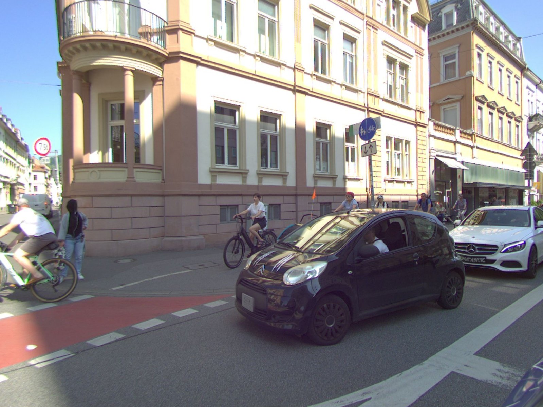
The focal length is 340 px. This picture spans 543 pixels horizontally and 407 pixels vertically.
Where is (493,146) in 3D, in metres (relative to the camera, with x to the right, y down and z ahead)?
(18.55, -4.56, 28.01)

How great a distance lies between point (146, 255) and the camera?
9.34 metres

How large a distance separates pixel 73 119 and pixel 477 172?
26148mm

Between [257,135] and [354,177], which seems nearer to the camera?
[257,135]

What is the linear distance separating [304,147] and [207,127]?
4407mm

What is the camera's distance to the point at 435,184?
69.1 ft

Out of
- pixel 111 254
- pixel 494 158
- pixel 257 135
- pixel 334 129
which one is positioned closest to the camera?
pixel 111 254

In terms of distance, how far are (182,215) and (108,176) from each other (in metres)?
2.31

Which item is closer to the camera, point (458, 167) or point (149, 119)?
point (149, 119)

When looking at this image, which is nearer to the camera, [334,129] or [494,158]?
[334,129]

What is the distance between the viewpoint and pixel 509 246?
21.9 feet

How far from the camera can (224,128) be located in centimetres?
1147

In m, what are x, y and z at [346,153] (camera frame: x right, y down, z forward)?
(3.47, -2.23, 15.57)

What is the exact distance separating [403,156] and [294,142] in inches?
340

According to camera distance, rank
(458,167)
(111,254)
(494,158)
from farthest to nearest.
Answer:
(494,158)
(458,167)
(111,254)

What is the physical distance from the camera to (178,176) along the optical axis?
10.3 metres

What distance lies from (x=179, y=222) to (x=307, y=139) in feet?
21.2

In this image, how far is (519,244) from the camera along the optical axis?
6713 millimetres

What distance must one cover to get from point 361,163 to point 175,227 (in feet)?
32.3

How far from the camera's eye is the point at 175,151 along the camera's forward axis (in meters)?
10.3

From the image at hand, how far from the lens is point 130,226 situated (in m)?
9.55

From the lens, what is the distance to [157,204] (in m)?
10.1

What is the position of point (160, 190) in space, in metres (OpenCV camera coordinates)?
(-3.37, -0.37, 10.16)
